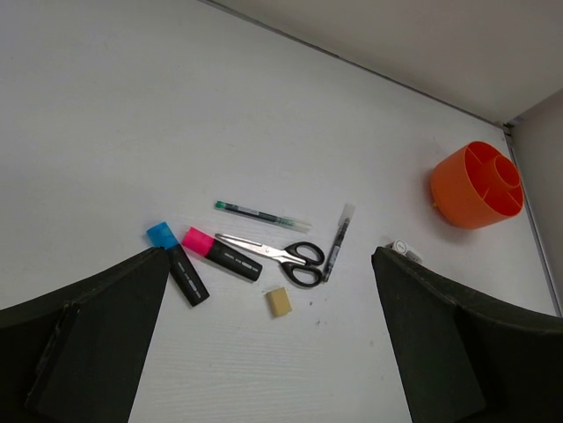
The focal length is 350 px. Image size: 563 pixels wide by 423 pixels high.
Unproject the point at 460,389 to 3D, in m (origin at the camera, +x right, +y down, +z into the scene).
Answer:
(0.041, 0.040, 0.079)

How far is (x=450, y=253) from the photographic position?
2.033ft

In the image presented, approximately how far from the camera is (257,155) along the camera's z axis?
51.7 cm

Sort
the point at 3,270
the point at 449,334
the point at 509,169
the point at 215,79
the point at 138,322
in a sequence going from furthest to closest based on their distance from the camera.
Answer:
the point at 509,169 → the point at 215,79 → the point at 3,270 → the point at 138,322 → the point at 449,334

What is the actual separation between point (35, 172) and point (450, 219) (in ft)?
2.081

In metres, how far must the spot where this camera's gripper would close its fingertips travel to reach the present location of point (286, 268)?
0.319

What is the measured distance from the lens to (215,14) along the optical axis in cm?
58.9

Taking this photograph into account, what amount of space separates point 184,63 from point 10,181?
0.286m

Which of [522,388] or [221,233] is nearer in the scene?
[522,388]

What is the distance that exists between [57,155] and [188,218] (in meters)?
0.165

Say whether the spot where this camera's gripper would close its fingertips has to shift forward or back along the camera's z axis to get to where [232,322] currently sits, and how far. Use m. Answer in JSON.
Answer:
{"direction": "forward", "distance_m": 0.264}

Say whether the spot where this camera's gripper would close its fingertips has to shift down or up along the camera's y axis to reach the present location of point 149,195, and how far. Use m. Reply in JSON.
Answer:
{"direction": "up", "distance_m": 0.043}

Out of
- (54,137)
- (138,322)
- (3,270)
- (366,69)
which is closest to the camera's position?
(138,322)

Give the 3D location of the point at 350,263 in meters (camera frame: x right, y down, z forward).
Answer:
(0.100, 0.071, 0.517)

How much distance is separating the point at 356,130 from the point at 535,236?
49.1 centimetres

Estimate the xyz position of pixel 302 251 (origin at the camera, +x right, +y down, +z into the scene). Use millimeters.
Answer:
(26, 49, 488)

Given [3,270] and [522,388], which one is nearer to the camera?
[522,388]

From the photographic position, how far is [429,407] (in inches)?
3.78

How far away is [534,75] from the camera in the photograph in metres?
0.751

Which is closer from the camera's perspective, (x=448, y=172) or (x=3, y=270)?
(x=3, y=270)

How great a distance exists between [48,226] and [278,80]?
0.414m

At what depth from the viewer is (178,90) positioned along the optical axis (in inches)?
19.66

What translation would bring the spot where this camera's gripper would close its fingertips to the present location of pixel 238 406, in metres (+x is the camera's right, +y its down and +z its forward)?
(-0.045, 0.196, 0.232)

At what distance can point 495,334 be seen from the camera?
6.6 cm

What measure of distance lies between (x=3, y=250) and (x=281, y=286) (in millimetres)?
306

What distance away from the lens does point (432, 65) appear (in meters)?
0.733

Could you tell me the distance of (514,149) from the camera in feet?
2.977
